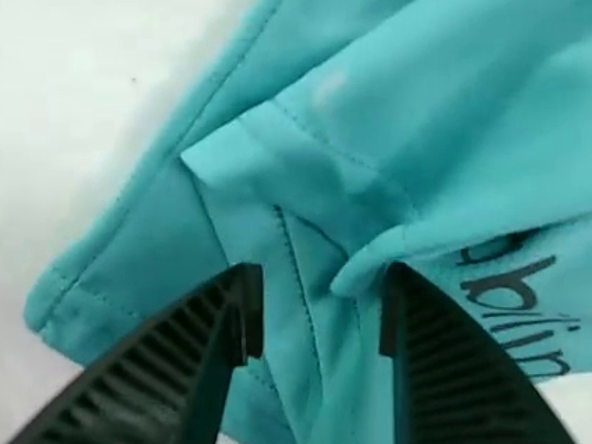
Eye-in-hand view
- Do you think point [159, 267] or point [577, 404] is closer to the camera?
A. point [577, 404]
B. point [159, 267]
- B
- i need the depth for point [443, 127]
A. 1.6 cm
B. 6.3 cm
C. 12.6 cm
D. 3.2 cm
- C
- Does point [101, 159] lie beyond 30 cm of the camera?
A. Yes
B. No
- B
- Where along the depth axis is point [432, 225], counting from the camera?
A. 4.2 cm
B. 12.9 cm
C. 7.3 cm
- B
- Could you estimate how far point [91, 180] is from the camera?
A. 6.7 cm
B. 13.9 cm
- B
- distance camera point [386, 260]
A. 20.2 cm
B. 13.2 cm
C. 30.9 cm
D. 8.6 cm
- B
